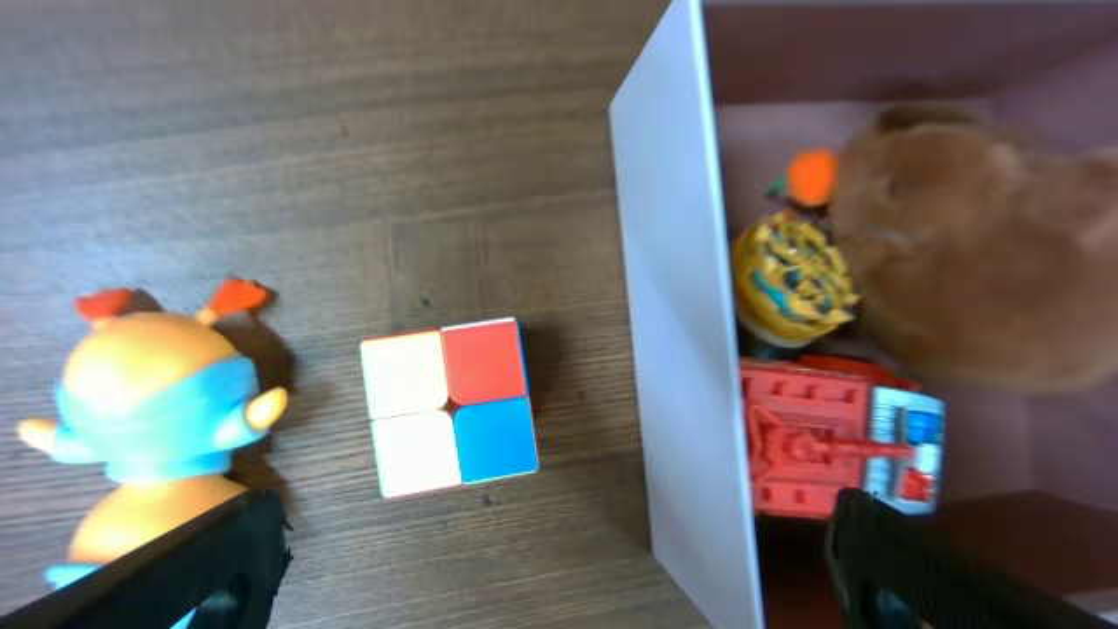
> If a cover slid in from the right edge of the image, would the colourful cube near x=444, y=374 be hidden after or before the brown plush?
after
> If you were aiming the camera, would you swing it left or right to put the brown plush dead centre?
right
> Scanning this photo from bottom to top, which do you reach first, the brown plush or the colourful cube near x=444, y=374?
the colourful cube
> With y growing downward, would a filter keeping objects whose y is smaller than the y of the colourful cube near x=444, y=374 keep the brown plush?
yes
